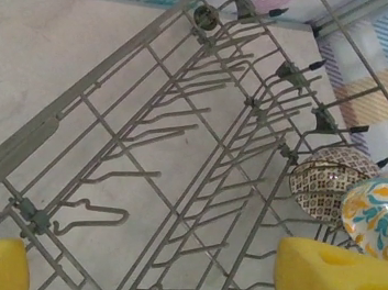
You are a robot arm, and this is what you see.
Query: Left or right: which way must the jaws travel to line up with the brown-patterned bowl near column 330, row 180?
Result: right
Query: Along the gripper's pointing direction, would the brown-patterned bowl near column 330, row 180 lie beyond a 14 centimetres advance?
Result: yes
